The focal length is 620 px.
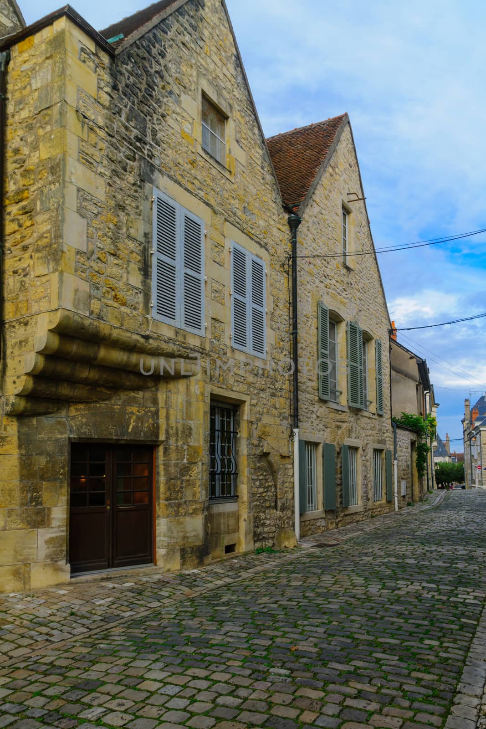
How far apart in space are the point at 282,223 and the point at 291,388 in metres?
3.02

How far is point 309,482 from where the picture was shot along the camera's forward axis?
12344 mm

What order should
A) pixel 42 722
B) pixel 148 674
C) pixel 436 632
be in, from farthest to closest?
pixel 436 632
pixel 148 674
pixel 42 722

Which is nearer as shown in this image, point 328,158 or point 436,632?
point 436,632

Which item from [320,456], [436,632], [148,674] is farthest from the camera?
[320,456]

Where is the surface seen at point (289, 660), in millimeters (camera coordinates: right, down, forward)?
(333, 2102, 4418)

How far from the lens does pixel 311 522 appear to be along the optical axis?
12.0 m

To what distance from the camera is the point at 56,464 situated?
640cm

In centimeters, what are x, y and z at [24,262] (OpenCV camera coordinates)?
(-224, -105, 639)

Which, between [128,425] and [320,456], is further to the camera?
[320,456]

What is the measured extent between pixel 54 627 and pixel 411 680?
296cm

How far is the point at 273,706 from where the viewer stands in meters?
3.62

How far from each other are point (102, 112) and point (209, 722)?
6.08m

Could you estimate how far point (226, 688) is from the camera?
389 cm

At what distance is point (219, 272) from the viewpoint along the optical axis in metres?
9.13

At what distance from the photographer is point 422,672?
422cm

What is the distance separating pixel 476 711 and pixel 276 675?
1.25 meters

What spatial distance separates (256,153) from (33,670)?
8.59m

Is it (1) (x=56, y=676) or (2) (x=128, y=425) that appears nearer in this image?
(1) (x=56, y=676)

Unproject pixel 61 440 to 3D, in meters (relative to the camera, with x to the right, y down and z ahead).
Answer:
(-1.89, 0.79, 6.48)

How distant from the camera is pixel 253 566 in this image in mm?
8531

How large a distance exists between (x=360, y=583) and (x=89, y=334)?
4137 mm

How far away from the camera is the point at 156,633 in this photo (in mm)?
5164
